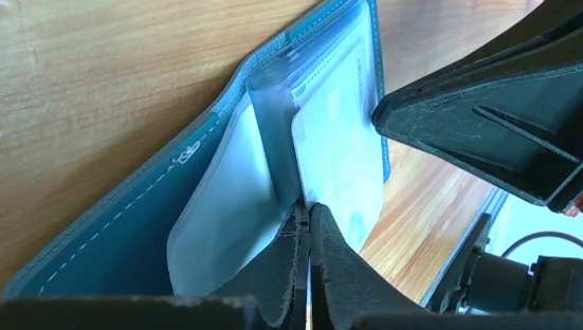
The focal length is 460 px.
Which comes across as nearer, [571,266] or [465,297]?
[571,266]

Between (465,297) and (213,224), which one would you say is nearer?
(213,224)

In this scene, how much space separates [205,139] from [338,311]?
65mm

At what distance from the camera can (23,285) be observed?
0.292 ft

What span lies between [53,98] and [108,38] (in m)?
0.02

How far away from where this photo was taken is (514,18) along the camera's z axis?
0.45 metres

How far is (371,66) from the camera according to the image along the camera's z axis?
0.17 m

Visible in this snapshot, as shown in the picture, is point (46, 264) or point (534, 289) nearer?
point (46, 264)

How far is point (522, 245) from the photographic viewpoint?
0.60 meters

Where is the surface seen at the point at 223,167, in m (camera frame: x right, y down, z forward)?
(-0.017, 0.001, 0.120)

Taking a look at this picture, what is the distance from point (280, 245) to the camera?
0.10m

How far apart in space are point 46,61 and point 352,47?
9.4cm

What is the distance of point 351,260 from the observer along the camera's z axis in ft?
0.32

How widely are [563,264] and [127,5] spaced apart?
468 millimetres

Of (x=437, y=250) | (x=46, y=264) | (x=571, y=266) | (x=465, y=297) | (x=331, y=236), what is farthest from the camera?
(x=465, y=297)

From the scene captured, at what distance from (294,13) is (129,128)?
6.8 centimetres

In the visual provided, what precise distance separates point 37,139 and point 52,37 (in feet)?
0.06

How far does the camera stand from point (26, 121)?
0.09 meters

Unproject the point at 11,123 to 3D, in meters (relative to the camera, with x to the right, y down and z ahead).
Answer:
(-0.050, -0.007, 0.083)

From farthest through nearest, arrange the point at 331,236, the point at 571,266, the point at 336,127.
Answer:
the point at 571,266
the point at 336,127
the point at 331,236

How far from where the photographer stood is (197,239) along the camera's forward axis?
0.12m

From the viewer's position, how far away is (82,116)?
0.09m

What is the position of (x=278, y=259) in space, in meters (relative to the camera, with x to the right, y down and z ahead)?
(-0.003, 0.020, 0.097)
